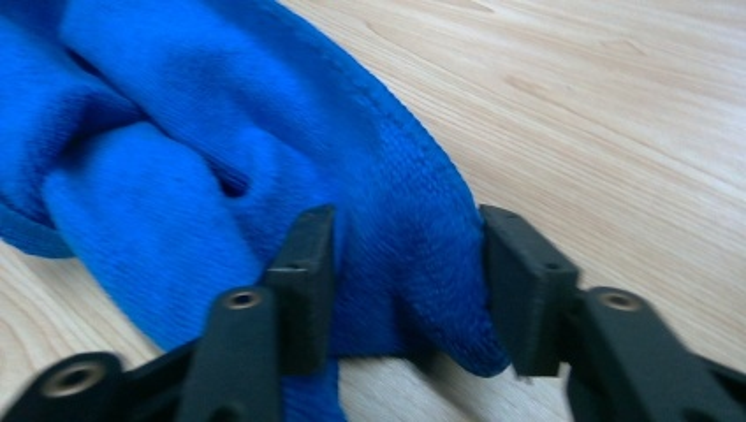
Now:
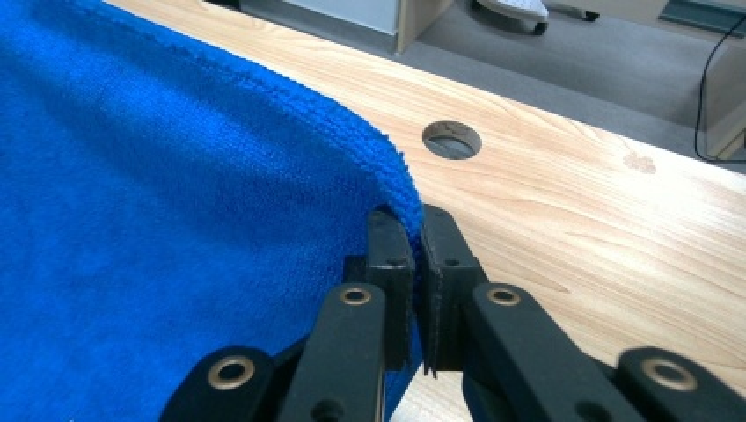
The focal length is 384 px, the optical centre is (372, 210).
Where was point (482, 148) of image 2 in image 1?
out of view
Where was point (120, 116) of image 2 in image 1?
out of view
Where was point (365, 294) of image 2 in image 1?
on the gripper
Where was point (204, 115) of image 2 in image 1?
out of view
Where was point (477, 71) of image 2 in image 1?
out of view
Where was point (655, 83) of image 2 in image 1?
out of view
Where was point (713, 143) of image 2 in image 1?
out of view
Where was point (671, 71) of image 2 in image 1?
out of view
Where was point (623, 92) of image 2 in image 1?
out of view
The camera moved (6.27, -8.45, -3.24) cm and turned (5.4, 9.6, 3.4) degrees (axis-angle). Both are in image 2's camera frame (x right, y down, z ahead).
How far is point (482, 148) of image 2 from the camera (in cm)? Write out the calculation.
Same point in image 1: out of view, so can't triangulate
Estimated depth: about 31.6 cm
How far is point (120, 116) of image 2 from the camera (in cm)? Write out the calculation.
Same point in image 1: out of view, so can't triangulate
Estimated depth: about 16.3 cm
